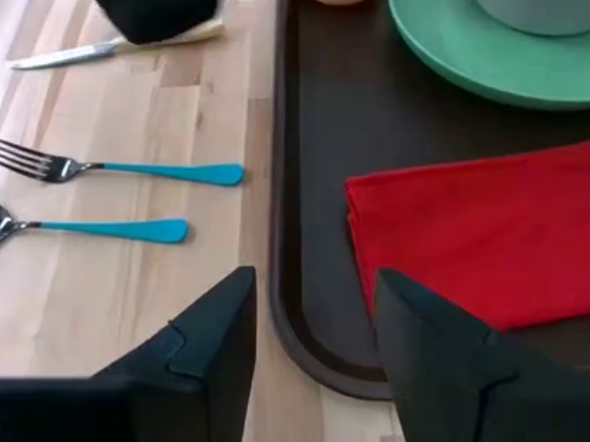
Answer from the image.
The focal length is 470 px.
If a marble started at the steel fork @ (112, 166) and rolled straight toward the right edge of the photo, would it cross the photo's centre line?
[a] no [b] yes
=> b
If a spotlight crossed the photo starting at the left edge, would it light the steel fork @ (112, 166) before or after lighting the centre?
[a] after [b] before
=> b
